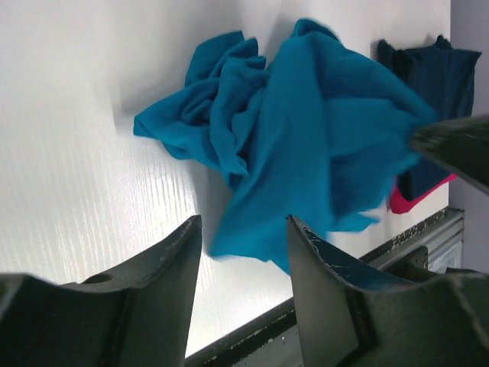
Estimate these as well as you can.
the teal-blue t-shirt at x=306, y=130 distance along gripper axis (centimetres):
9.3
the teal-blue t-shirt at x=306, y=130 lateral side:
right
